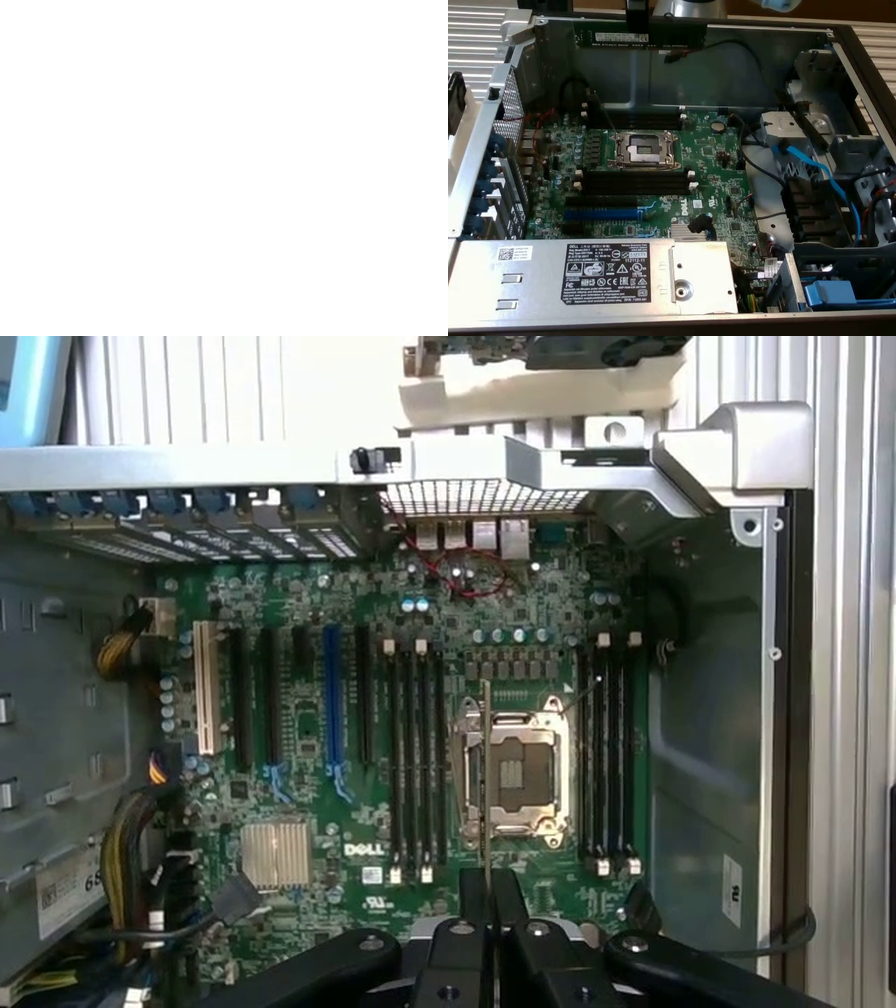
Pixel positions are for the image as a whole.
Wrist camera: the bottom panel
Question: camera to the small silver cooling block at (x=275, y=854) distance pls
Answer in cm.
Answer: approx. 36.6 cm

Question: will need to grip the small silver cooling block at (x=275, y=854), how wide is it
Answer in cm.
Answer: approx. 4.6 cm

